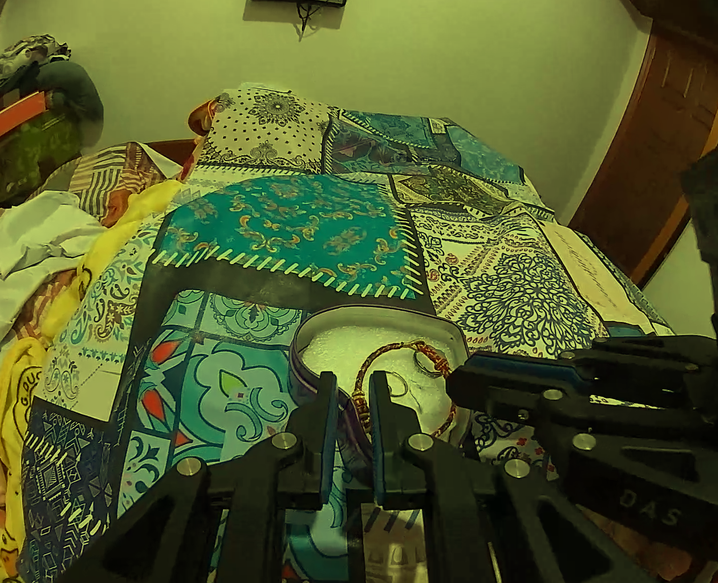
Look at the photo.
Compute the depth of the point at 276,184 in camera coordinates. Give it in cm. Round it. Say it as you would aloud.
Thirty-one centimetres
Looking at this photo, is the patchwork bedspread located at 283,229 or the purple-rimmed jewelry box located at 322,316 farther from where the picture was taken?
The patchwork bedspread
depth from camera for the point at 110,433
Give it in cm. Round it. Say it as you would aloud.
Thirteen centimetres
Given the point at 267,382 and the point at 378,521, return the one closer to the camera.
The point at 378,521
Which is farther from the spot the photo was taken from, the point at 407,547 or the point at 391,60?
The point at 391,60
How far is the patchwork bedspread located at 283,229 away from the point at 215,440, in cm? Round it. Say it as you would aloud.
Eighteen centimetres
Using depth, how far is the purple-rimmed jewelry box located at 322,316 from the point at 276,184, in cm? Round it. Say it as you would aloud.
Twenty centimetres
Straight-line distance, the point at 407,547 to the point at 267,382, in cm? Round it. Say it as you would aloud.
Twelve centimetres
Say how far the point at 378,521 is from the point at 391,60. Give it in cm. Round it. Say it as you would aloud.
One hundred fifty-seven centimetres
